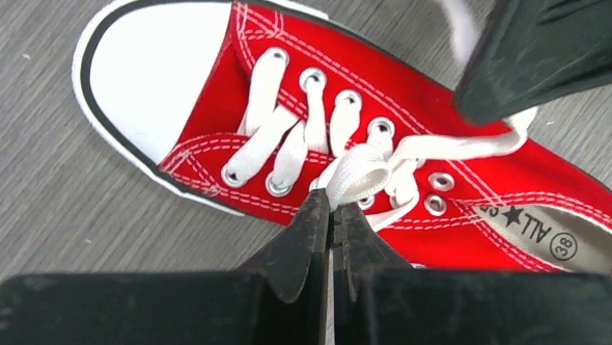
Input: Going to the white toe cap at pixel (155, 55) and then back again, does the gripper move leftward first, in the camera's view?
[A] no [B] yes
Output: [B]
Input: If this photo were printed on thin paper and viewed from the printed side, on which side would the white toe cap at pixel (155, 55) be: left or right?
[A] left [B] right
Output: [A]
